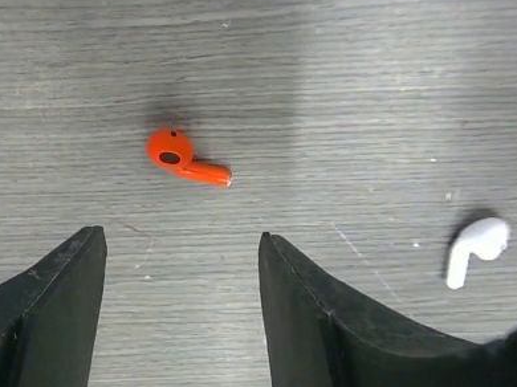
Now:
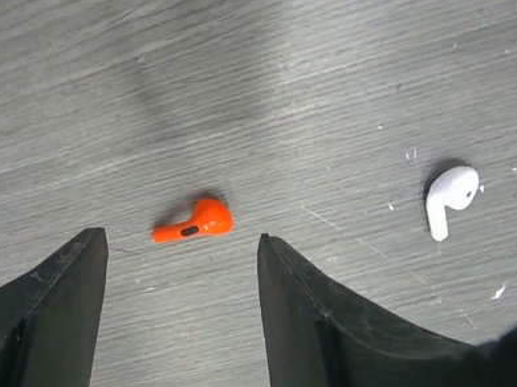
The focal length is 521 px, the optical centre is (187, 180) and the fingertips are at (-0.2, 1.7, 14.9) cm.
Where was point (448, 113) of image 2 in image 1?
[499, 162]
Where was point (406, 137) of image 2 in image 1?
[453, 176]
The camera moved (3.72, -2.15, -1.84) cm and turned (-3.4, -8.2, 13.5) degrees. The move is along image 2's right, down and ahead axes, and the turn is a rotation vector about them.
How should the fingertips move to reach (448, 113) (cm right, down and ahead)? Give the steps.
Match in image 1: (499, 162)
Lens distortion: small
Corrected for the turn = (499, 162) rotated by (3.4, 8.2, -13.5) degrees = (595, 38)
Shift in x = 595 − 448 = 147 px
Pixels from centre = 595 − 187 = 408 px
Depth = (focal length × move right − pixels from centre × move ahead) ÷ shift = (521 × 3.72 − 408 × (-1.84)) ÷ 147 = (1938.12 − (-750.72)) ÷ 147 = 2688.84 ÷ 147 = 18.3 cm
Right of the camera = (x − centre x) × depth ÷ focal length = (448 − 187) × 18.3 ÷ 521 = 9.2 cm
Down from the camera = (y − centre y) × depth ÷ focal length = (113 − 180) × 18.3 ÷ 521 = -2.4 cm
Offset = (right, down, depth) − fingertips = (9.2, -2.4, 18.3) − (-0.2, 1.7, 14.9) = (9.4, -4.1, 3.4) cm
Between the fingers? no
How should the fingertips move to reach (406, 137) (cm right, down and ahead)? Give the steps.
Match in image 1: (453, 176)
Lens distortion: small
Corrected for the turn = (453, 176) rotated by (3.4, 8.2, -13.5) degrees = (543, 66)
Shift in x = 543 − 406 = 137 px
Pixels from centre = 543 − 187 = 356 px
Depth = (focal length × move right − pixels from centre × move ahead) ÷ shift = (521 × 3.72 − 356 × (-1.84)) ÷ 137 = (1938.12 − (-655.04)) ÷ 137 = 2593.16 ÷ 137 = 18.9 cm
Right of the camera = (x − centre x) × depth ÷ focal length = (406 − 187) × 18.9 ÷ 521 = 7.9 cm
Down from the camera = (y − centre y) × depth ÷ focal length = (137 − 180) × 18.9 ÷ 521 = -1.6 cm
Offset = (right, down, depth) − fingertips = (7.9, -1.6, 18.9) − (-0.2, 1.7, 14.9) = (8.1, -3.3, 4.0) cm
Between the fingers? no
